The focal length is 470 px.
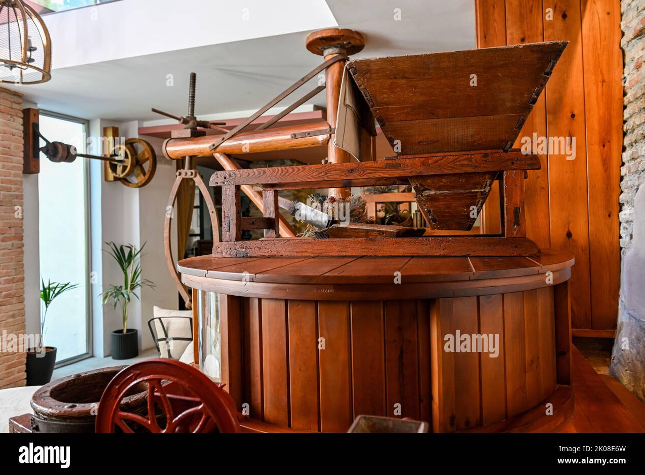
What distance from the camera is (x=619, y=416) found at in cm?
169

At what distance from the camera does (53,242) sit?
233 inches

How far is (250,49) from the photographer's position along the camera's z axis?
3864mm

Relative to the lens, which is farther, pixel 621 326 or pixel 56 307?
pixel 56 307

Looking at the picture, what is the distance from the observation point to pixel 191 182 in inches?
308

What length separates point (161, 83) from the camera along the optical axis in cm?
483

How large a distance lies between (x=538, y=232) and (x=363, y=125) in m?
1.26

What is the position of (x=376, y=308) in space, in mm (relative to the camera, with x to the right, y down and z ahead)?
(160, 212, 1398)

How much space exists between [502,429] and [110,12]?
4445 millimetres

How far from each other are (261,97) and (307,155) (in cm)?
336

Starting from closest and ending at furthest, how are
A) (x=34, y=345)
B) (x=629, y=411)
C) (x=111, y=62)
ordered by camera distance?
1. (x=629, y=411)
2. (x=111, y=62)
3. (x=34, y=345)

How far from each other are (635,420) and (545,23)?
2.13m

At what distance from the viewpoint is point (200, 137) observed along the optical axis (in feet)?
12.7

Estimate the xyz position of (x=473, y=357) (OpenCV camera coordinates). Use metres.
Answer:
(0.46, 0.36, 1.42)

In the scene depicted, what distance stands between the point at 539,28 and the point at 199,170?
784 centimetres

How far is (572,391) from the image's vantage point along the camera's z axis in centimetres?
169

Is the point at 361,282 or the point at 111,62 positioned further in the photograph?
the point at 111,62

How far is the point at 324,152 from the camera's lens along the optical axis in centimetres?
863

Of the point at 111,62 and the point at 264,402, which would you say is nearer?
the point at 264,402

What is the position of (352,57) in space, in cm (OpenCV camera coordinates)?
(26, -155, 404)

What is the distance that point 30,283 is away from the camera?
5316 mm

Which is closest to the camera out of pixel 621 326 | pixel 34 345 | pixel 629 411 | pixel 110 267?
pixel 629 411

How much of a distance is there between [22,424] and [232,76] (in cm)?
370
